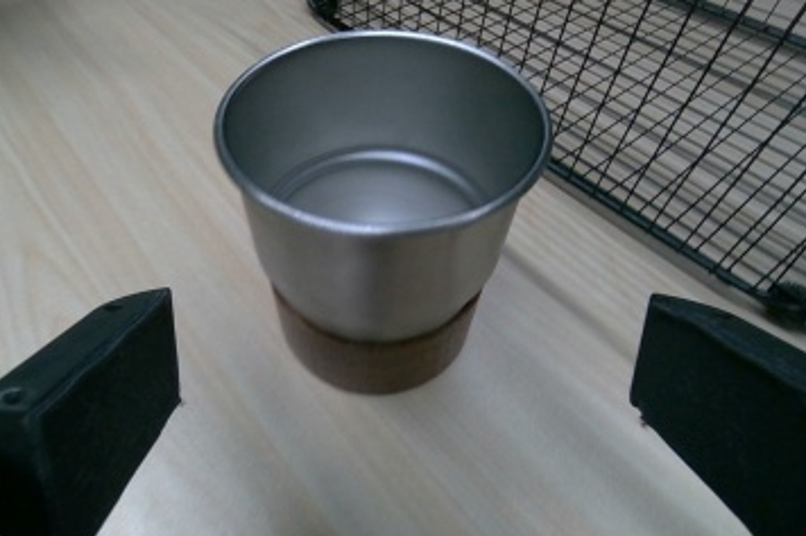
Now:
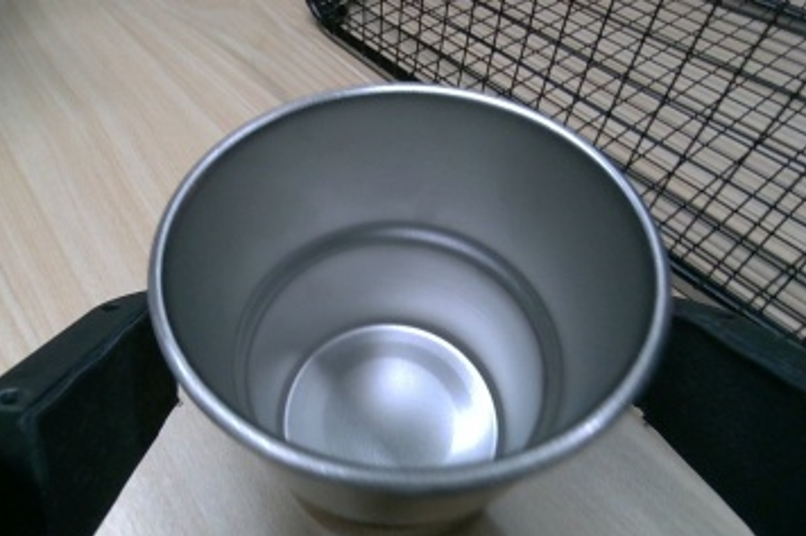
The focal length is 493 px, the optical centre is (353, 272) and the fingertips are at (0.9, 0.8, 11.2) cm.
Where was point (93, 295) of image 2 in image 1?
[129, 223]
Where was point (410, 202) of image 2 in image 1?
[390, 127]
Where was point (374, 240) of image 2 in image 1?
[362, 161]
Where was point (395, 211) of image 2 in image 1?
[378, 135]
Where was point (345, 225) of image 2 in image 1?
[340, 145]
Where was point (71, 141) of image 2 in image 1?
[99, 104]
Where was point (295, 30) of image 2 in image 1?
[292, 18]
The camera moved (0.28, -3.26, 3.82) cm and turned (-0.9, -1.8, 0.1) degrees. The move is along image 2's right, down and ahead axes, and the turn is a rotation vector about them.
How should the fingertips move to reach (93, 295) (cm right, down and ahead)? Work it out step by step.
Same point in image 1: (129, 223)
Lens distortion: small
With the camera's turn undone = (129, 223) rotated by (0.9, 1.8, -0.1) degrees = (147, 216)
Parallax in y = 216 − 295 = -79 px
Pixels from centre = 216 − 272 = -56 px
Depth = (focal length × move down − pixels from centre × move ahead) / parallax = (493 × (-3.26) − (-56) × 3.82) / (-79) = (-1607.18 − (-213.92)) / (-79) = -1393.26 / (-79) = 17.6 cm
Right of the camera = (x − centre x) × depth / focal length = (93 − 353) × 17.6 / 493 = -9.3 cm
Down from the camera = (y − centre y) × depth / focal length = (295 − 272) × 17.6 / 493 = 0.8 cm
Offset = (right, down, depth) − fingertips = (-9.3, 0.8, 17.6) − (0.9, 0.8, 11.2) = (-10.2, 0.0, 6.4) cm
Would closing now pinch that exact spot? no
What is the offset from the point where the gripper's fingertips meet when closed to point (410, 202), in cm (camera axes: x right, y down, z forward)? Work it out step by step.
Same point in image 1: (390, 127)
Lens distortion: small
With the camera's turn undone = (390, 127) rotated by (0.9, 1.8, -0.1) degrees = (406, 118)
Parallax in y = 118 − 202 = -84 px
Pixels from centre = 118 − 272 = -154 px
Depth = (focal length × move down − pixels from centre × move ahead) / parallax = (493 × (-3.26) − (-154) × 3.82) / (-84) = (-1607.18 − (-588.28)) / (-84) = -1018.9 / (-84) = 12.1 cm
Right of the camera = (x − centre x) × depth / focal length = (410 − 353) × 12.1 / 493 = 1.4 cm
Down from the camera = (y − centre y) × depth / focal length = (202 − 272) × 12.1 / 493 = -1.7 cm
Offset = (right, down, depth) − fingertips = (1.4, -1.7, 12.1) − (0.9, 0.8, 11.2) = (0.5, -2.5, 0.9) cm
Would closing now pinch that exact spot? no
